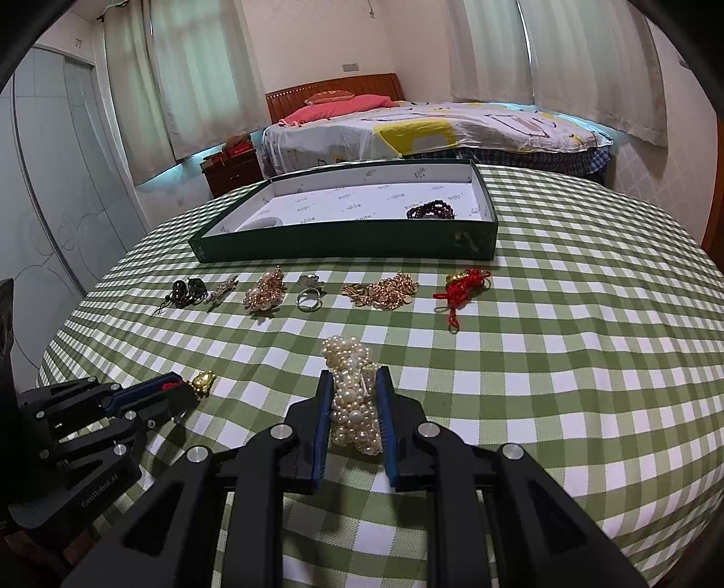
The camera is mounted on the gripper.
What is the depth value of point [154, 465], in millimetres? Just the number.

120

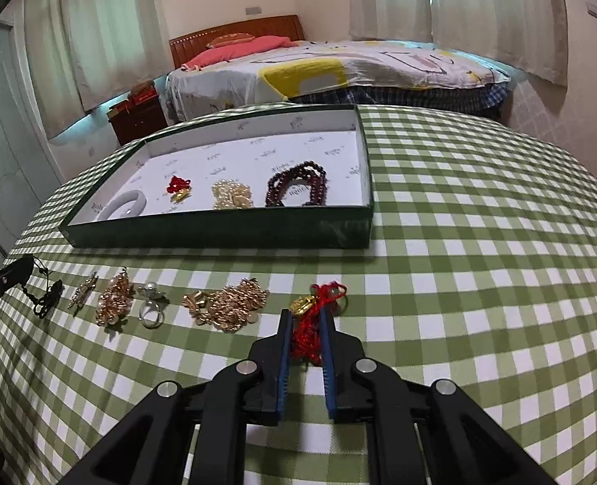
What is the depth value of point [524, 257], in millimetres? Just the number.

136

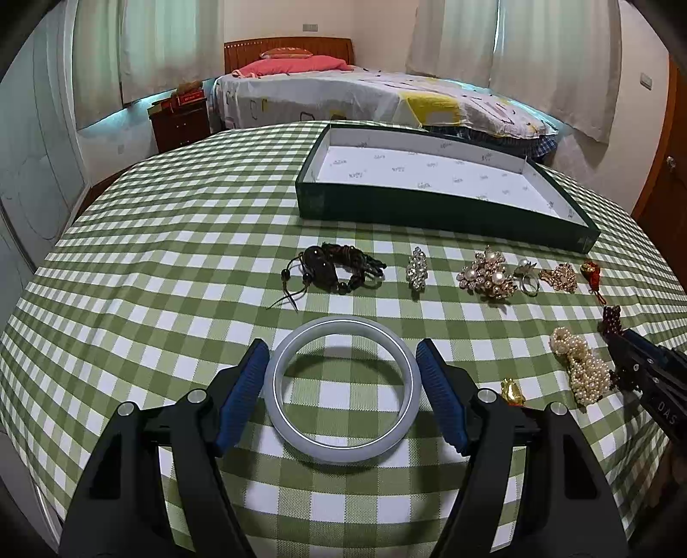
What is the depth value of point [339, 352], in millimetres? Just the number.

138

